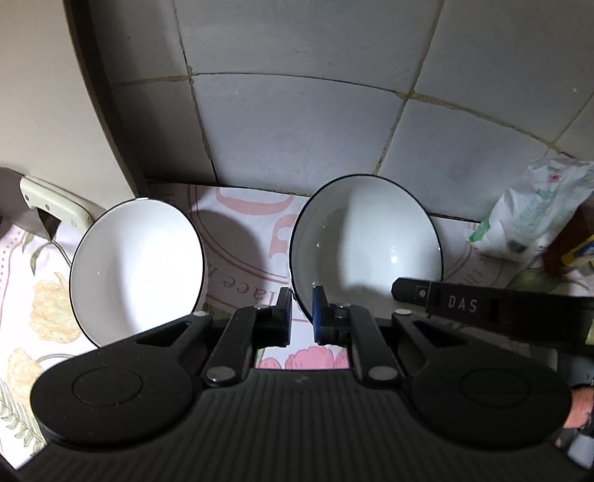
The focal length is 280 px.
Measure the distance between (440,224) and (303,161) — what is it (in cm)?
15.7

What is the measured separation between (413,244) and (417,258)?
0.010m

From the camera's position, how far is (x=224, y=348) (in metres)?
0.072

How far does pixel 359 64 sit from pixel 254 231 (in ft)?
0.539

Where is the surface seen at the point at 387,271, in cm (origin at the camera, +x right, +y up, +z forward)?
(6.5, -3.1, 19.9)

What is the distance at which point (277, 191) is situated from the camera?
0.274m

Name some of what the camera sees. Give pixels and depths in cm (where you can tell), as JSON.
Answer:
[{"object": "flowered cloth", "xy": [241, 237], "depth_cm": 24.4}, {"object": "cream handle", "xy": [55, 204]}]

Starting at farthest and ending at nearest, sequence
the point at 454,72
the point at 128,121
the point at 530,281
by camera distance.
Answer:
the point at 530,281 > the point at 128,121 > the point at 454,72

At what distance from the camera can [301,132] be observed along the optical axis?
20.4 centimetres

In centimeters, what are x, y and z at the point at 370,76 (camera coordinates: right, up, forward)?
(4.4, 9.6, 15.1)

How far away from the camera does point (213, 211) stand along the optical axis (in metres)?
0.252

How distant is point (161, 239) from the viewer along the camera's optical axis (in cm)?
19.9

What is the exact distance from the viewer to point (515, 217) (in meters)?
0.190

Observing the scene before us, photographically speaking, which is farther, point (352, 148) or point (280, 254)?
point (280, 254)

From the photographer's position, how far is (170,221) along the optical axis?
19.1 centimetres

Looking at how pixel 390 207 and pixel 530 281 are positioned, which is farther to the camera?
pixel 530 281

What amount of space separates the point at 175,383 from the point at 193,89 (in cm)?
18.7

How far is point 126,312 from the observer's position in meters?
0.206
